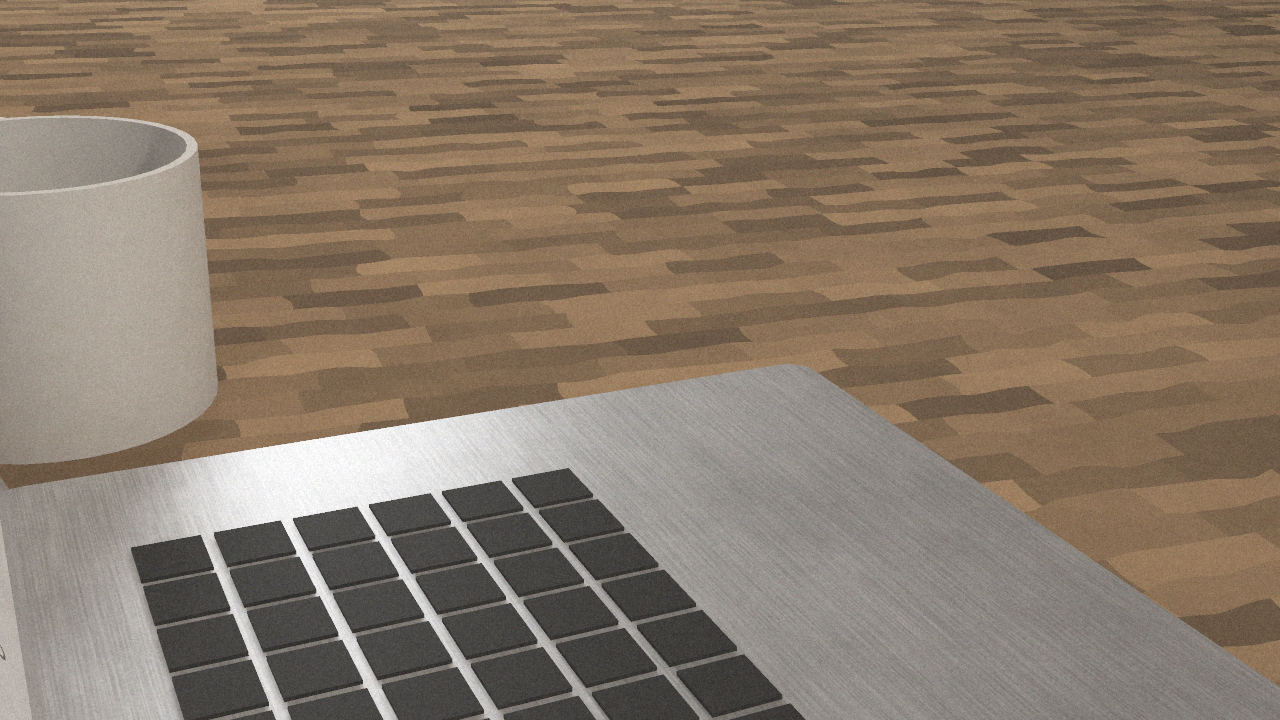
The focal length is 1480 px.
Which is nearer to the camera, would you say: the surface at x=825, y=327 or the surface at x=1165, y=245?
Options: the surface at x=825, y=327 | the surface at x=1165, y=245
the surface at x=825, y=327

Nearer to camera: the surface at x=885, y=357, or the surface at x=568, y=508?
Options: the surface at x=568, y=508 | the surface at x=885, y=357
the surface at x=568, y=508

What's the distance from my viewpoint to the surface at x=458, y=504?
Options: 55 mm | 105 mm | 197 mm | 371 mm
371 mm

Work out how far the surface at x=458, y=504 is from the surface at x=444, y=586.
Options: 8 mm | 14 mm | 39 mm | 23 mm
39 mm

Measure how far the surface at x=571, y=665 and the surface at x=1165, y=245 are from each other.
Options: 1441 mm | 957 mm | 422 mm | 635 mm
422 mm

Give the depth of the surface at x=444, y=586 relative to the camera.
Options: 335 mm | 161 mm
335 mm

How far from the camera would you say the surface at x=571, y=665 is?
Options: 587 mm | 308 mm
308 mm

